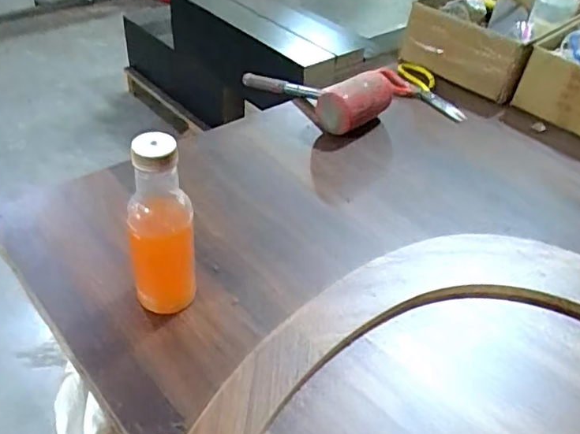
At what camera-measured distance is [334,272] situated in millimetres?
649

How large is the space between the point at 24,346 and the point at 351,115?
1.11m

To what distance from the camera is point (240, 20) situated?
181.9cm

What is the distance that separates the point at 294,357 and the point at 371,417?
76 millimetres

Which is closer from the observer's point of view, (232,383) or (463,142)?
(232,383)

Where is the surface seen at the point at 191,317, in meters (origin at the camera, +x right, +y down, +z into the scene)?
(-0.108, 0.110, 0.589)

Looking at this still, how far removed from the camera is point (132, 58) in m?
2.49

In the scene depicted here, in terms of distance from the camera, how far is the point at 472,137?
0.84 metres

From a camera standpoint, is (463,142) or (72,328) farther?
(463,142)

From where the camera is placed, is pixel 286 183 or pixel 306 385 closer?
pixel 306 385

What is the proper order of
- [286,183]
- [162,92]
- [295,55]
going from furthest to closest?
[162,92]
[295,55]
[286,183]

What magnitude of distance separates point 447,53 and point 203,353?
75.8cm

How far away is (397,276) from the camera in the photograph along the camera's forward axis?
0.52 m

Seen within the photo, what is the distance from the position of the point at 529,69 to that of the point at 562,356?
2.052ft

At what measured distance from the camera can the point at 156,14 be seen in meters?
2.38

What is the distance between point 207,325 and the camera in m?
0.58

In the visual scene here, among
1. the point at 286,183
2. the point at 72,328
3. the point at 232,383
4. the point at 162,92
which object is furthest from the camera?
the point at 162,92

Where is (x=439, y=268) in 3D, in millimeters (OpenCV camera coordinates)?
(148, 51, 521)

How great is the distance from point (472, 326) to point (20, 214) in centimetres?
56.5

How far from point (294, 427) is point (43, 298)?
34.8 centimetres

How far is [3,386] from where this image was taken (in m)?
1.37

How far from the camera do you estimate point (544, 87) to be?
3.233ft

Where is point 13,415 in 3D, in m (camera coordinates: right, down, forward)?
(-0.670, 0.481, 1.317)
